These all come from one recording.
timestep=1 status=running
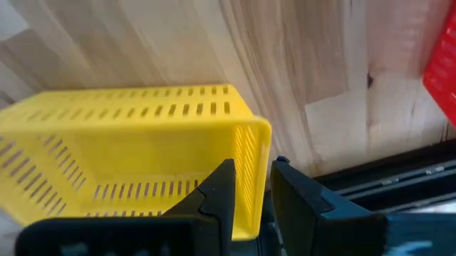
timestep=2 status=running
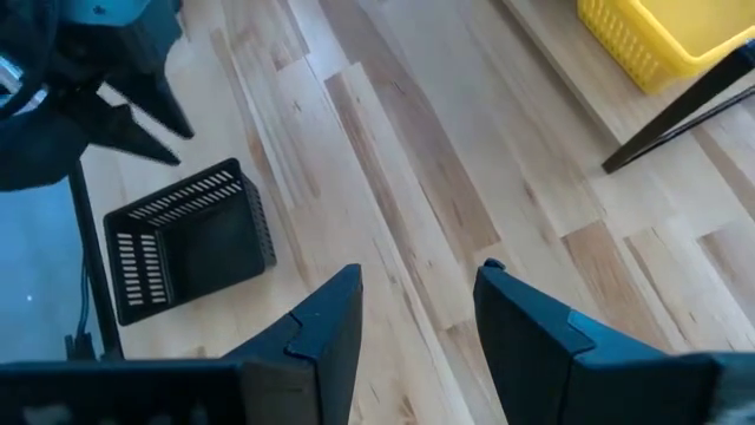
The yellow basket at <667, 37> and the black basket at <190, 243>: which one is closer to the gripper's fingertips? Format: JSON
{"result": "yellow basket"}
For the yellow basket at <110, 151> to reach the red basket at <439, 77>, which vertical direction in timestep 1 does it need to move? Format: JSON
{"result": "up"}
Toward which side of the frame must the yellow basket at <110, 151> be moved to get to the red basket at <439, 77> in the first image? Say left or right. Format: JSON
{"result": "right"}
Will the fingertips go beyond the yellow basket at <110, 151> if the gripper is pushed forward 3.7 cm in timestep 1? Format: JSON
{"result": false}
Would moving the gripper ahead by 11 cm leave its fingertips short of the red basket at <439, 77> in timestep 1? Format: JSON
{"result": false}
